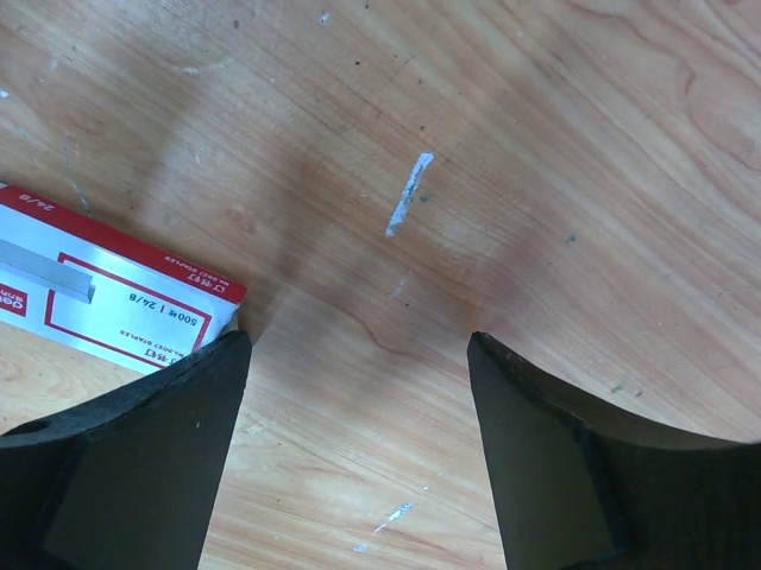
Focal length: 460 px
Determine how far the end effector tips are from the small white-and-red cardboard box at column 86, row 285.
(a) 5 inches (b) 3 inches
b
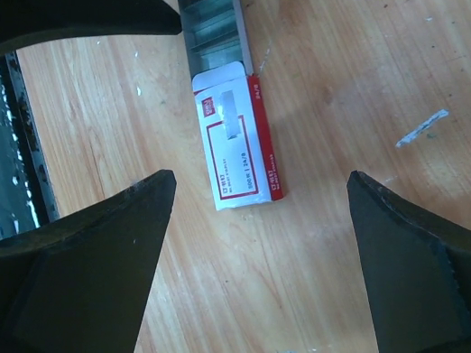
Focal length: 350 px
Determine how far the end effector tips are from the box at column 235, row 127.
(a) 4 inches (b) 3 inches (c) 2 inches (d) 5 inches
c
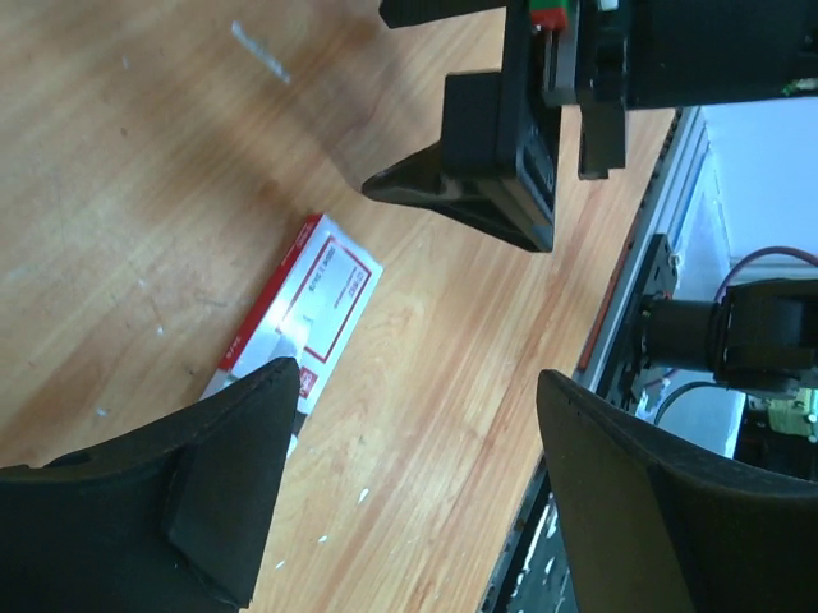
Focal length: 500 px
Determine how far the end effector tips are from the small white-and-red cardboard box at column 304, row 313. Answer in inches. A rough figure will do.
2 inches.
